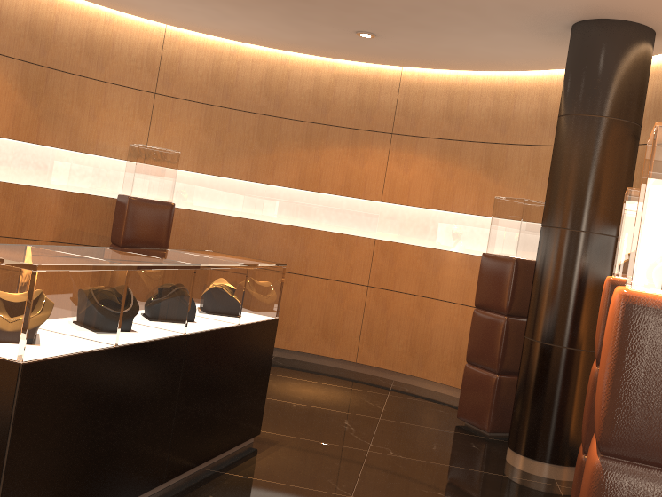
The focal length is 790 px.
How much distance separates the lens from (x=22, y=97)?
24.8 feet

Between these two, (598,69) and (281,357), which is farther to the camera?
(281,357)

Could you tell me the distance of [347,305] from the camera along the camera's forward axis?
337 inches

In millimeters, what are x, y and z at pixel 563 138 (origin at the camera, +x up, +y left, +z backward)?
(812, -1707, -5678)

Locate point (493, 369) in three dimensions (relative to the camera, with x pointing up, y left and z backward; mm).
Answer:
(-1007, -1355, -6527)

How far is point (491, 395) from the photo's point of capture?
6.51 meters

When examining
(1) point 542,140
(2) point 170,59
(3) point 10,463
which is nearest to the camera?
(3) point 10,463

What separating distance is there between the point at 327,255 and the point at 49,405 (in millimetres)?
5491

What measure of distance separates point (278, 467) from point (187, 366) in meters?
1.08

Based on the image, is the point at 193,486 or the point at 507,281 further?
the point at 507,281

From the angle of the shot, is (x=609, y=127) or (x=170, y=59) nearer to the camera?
(x=609, y=127)

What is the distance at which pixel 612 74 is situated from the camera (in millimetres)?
5472

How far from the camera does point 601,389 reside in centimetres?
231

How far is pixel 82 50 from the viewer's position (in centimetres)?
787

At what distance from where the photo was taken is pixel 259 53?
8572 millimetres

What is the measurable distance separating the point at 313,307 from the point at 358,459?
3.37 meters

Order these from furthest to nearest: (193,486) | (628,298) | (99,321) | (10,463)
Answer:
(193,486) > (99,321) > (10,463) > (628,298)

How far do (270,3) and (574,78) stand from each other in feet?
8.72

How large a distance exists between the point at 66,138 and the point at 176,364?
176 inches

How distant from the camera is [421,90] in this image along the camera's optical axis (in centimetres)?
831

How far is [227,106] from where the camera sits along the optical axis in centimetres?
855

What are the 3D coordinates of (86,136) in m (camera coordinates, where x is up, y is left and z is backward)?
(1.13, 2.45, -8.00)

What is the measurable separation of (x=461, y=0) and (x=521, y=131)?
2.28 metres
